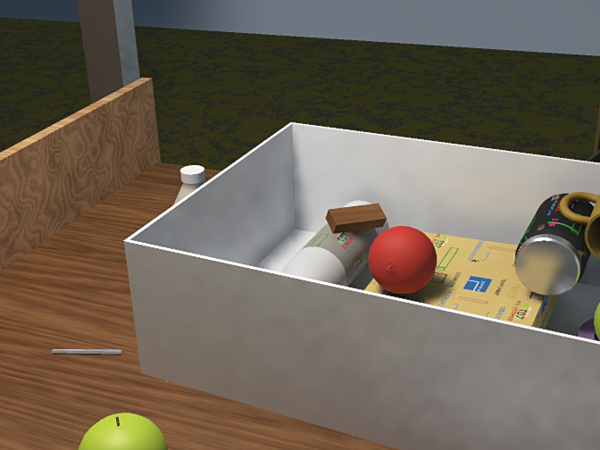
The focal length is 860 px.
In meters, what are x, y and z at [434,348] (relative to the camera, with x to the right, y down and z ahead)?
(0.122, 0.112, 0.788)

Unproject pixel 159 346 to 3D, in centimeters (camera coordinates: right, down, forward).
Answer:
(-15.5, 13.5, 94.8)

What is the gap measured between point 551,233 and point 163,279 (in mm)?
424

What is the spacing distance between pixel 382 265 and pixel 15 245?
56.0 centimetres

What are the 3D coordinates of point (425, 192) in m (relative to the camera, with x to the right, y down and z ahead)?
(0.170, -0.044, 1.175)

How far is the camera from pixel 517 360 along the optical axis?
75.4cm

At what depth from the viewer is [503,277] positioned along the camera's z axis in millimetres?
1029

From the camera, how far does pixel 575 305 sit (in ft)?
3.55

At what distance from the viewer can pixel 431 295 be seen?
39.43 inches

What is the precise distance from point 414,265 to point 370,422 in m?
0.19

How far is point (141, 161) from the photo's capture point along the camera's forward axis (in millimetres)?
1511

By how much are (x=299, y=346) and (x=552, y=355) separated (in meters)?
0.25

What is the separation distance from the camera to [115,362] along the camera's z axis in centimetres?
100.0

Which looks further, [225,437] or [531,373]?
[225,437]

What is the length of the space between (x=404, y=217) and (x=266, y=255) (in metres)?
0.20

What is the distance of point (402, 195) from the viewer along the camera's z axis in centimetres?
119.3

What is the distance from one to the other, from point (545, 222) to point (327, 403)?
325 mm

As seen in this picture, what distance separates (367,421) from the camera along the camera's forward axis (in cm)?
85.9

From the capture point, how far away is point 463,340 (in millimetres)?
770
